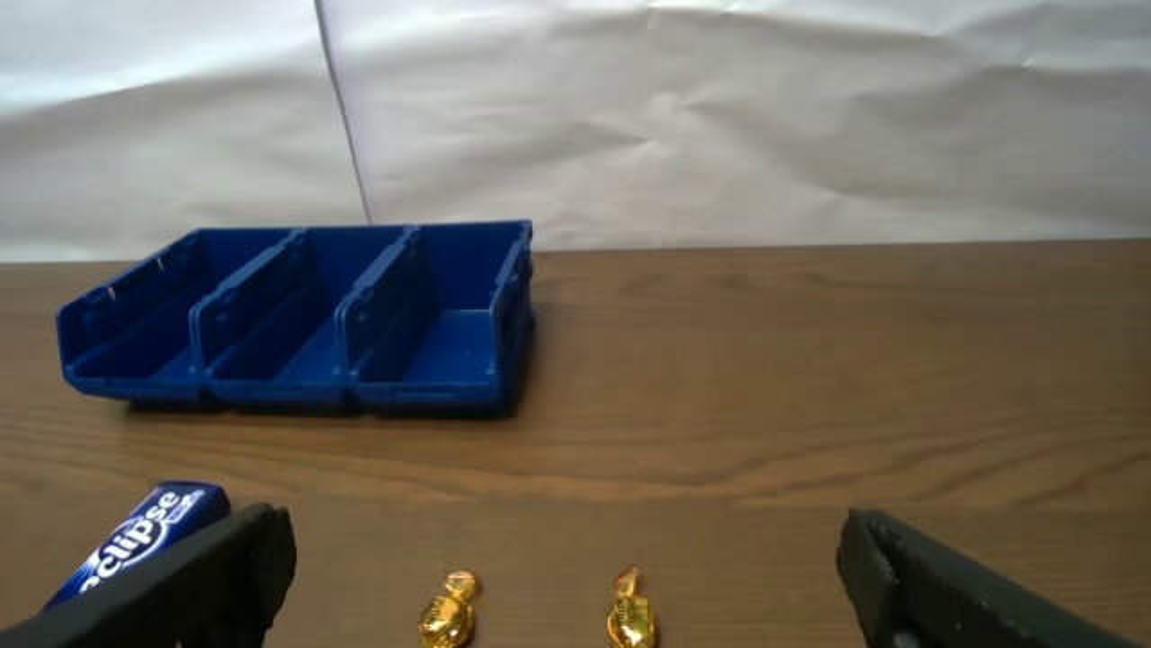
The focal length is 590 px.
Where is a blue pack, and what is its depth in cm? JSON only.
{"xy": [182, 506], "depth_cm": 30.0}
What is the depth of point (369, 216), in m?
0.61
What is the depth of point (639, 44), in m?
0.50
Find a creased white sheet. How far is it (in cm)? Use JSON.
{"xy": [173, 134], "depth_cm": 58.9}
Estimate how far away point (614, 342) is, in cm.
45.5
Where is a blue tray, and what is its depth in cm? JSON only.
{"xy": [310, 315], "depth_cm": 48.1}
